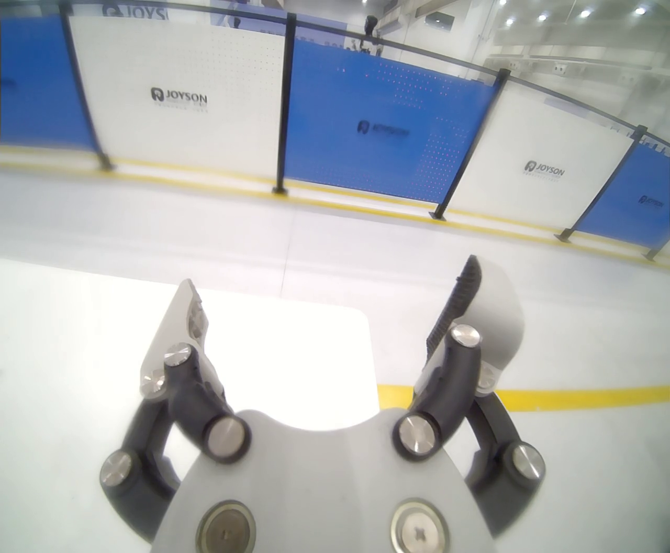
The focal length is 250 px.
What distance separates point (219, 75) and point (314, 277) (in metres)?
1.498

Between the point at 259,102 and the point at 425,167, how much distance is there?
1355mm

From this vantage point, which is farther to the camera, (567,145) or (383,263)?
(567,145)

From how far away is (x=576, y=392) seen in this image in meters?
1.164

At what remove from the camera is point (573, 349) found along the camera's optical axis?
4.465 ft

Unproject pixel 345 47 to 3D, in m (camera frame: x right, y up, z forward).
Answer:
(0.110, 1.408, 1.544)

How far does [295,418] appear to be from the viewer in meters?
0.332

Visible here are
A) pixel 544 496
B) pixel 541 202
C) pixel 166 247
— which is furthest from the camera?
pixel 541 202

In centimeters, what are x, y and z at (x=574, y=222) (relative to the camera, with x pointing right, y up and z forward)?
(249.3, 45.8, 239.2)

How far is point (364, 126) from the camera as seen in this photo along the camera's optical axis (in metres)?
1.836

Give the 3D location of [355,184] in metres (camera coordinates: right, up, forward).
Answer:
(0.221, 0.703, 2.119)

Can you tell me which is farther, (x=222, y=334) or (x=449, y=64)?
(x=449, y=64)

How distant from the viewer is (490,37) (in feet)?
5.042

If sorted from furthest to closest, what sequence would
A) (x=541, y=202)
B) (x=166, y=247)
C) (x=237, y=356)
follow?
1. (x=541, y=202)
2. (x=166, y=247)
3. (x=237, y=356)

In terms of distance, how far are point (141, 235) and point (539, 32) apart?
289.2cm

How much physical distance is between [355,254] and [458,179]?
122.4cm

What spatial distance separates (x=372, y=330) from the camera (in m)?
1.235

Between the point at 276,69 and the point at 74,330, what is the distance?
186.3cm

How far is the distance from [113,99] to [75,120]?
0.400 meters

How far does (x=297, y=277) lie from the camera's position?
1411 millimetres

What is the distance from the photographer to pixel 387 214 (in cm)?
204.6

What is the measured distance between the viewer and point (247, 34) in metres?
1.478

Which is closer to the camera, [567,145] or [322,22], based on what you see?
[322,22]
